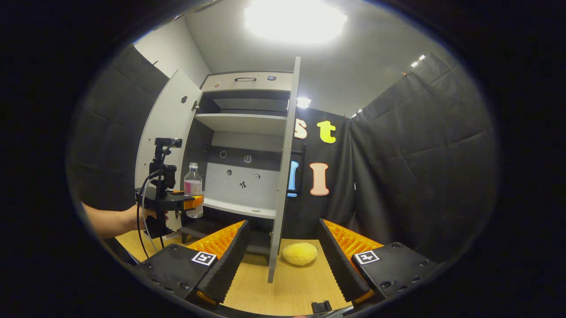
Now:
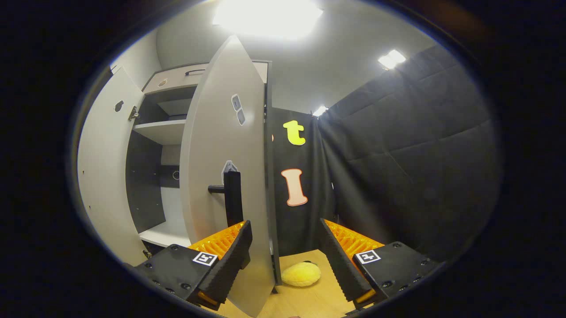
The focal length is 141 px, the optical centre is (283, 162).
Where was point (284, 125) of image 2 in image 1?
[318, 124]
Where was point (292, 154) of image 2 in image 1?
[322, 150]
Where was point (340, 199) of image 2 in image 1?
[358, 196]
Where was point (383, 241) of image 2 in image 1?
[383, 241]
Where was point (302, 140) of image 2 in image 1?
[333, 139]
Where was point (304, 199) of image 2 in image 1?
[326, 191]
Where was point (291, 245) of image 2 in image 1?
[304, 230]
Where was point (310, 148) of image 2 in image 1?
[340, 147]
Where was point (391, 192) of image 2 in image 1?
[401, 193]
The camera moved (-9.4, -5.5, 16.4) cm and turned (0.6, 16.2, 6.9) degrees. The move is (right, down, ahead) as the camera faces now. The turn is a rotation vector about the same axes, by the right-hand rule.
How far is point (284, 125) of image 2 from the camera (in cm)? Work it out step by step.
In image 1: (318, 124)
Lens distortion: too large to triangulate
Depth ≈ 117.9 cm
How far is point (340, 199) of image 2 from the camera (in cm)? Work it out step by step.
In image 1: (358, 196)
Lens distortion: too large to triangulate
Depth ≈ 102.1 cm
